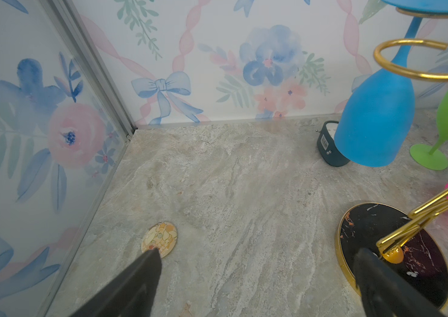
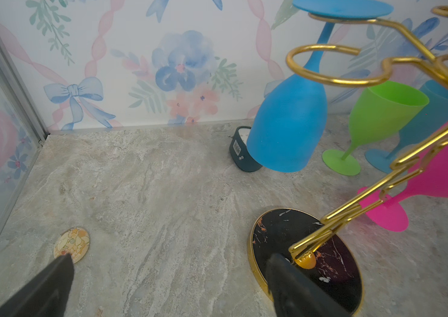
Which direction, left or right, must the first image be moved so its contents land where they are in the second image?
Left
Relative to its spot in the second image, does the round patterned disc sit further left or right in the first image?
Right
